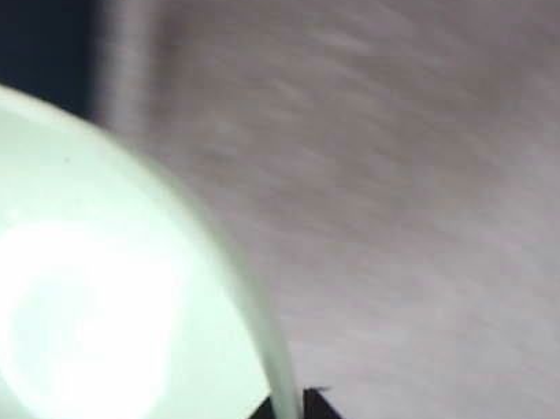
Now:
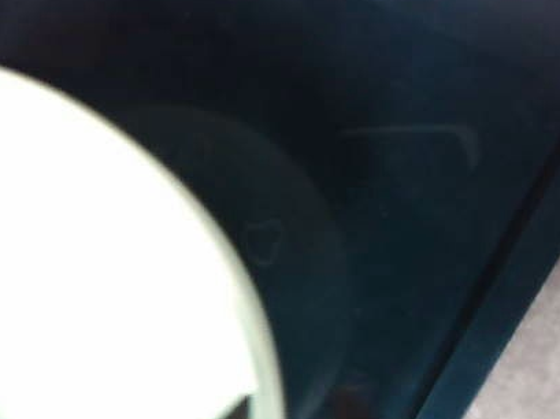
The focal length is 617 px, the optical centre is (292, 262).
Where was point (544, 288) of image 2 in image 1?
[123, 82]
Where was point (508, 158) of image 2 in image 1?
[72, 6]
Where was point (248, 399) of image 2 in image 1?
on the gripper
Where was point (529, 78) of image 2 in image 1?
out of view
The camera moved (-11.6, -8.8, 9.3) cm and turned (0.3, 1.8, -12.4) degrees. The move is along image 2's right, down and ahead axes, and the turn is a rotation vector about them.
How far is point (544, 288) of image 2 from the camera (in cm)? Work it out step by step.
In image 1: (123, 82)
Lens distortion: small
With the camera's turn undone = (123, 82) rotated by (-0.3, -1.8, 12.4) degrees = (145, 50)
Disparity in x = 145 − 544 = -399 px
Pixels from centre = 145 − 292 = -147 px
Depth = (focal length × move right − pixels from centre × move ahead) / disparity = (617 × (-11.6) − (-147) × 9.3) / (-399) = (-7157.2 − (-1367.1)) / (-399) = -5790.1 / (-399) = 14.5 cm
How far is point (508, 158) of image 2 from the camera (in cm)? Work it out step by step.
In image 1: (72, 6)
Lens distortion: small
With the camera's turn undone = (72, 6) rotated by (-0.3, -1.8, 12.4) degrees = (111, -37)
Disparity in x = 111 − 508 = -397 px
Pixels from centre = 111 − 292 = -181 px
Depth = (focal length × move right − pixels from centre × move ahead) / disparity = (617 × (-11.6) − (-181) × 9.3) / (-397) = (-7157.2 − (-1683.3)) / (-397) = -5473.9 / (-397) = 13.8 cm
